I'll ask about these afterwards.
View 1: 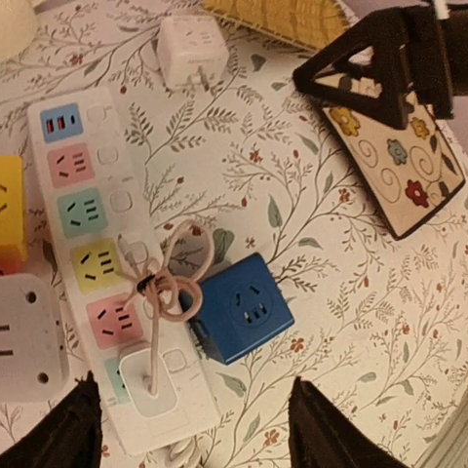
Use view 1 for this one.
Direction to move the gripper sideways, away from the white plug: right.
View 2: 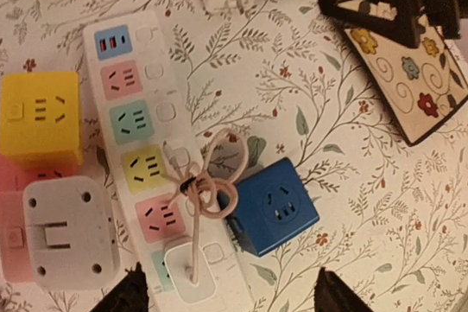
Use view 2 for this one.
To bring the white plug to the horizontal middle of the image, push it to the right.
